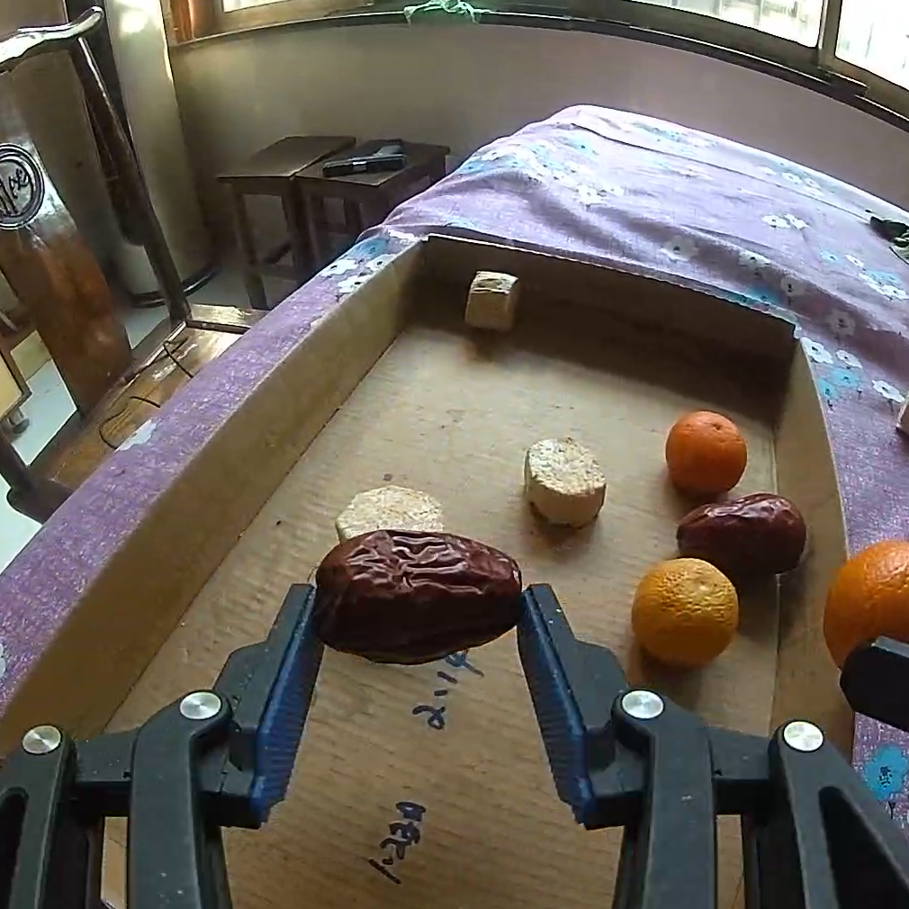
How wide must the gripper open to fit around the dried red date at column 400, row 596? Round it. roughly 3 centimetres
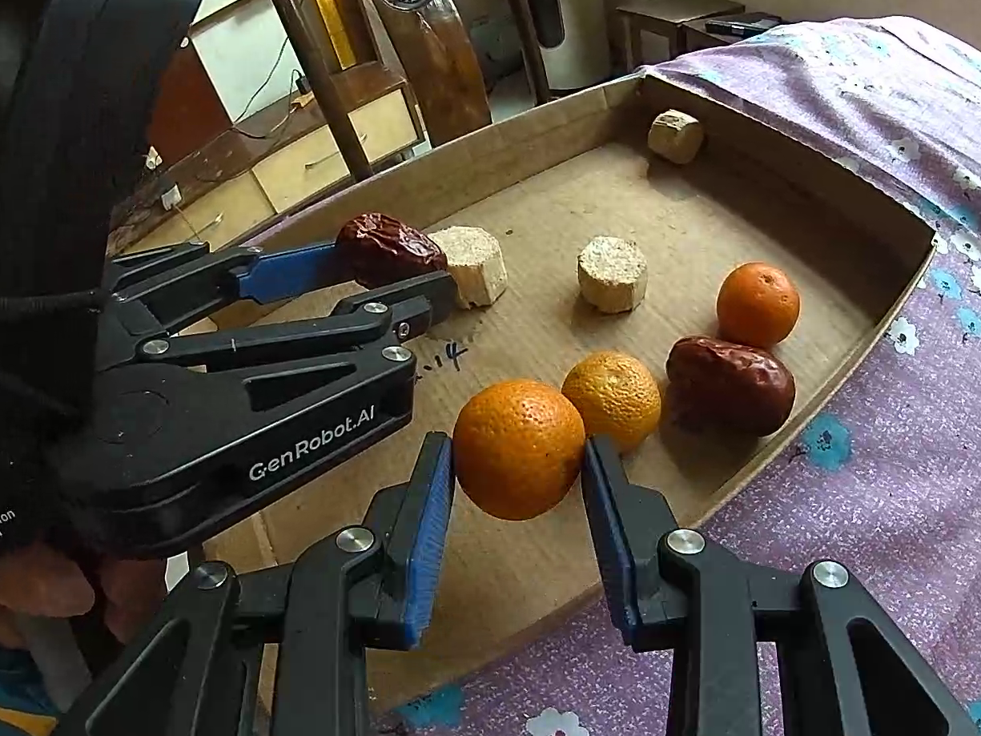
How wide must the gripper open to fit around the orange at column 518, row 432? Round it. roughly 3 centimetres
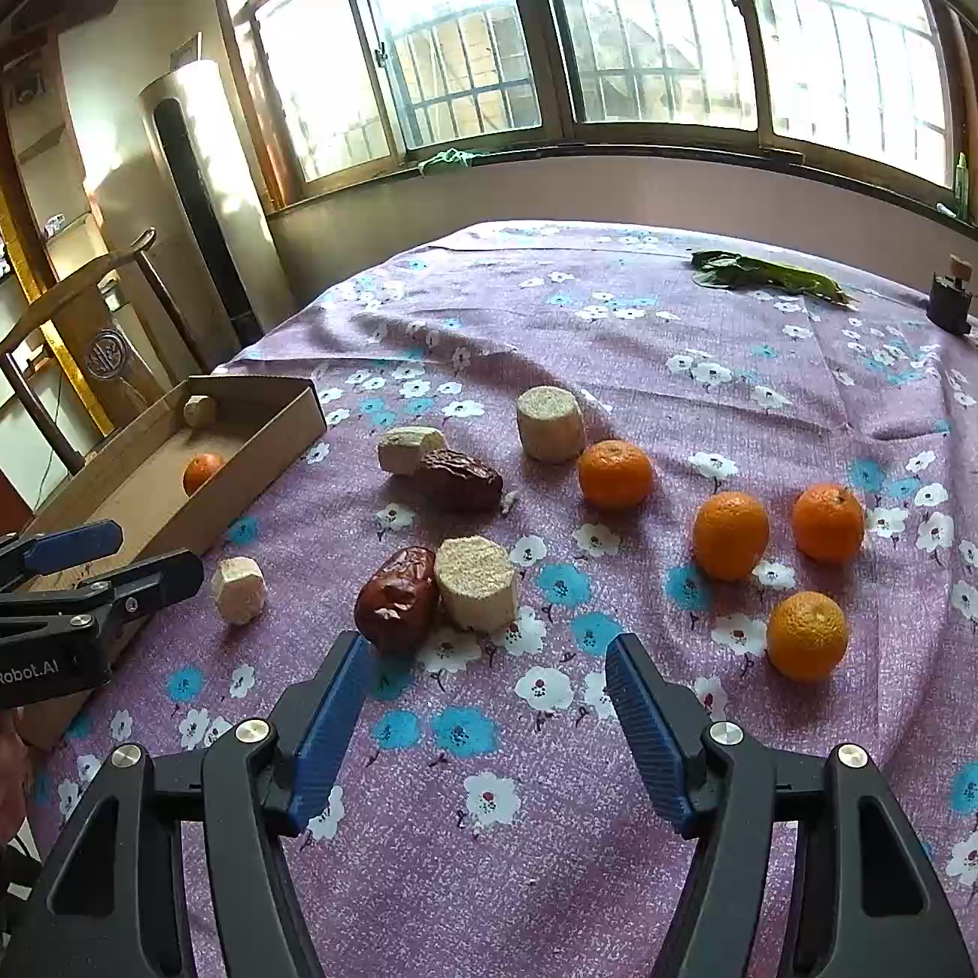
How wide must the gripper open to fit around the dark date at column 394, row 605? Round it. roughly 3 centimetres
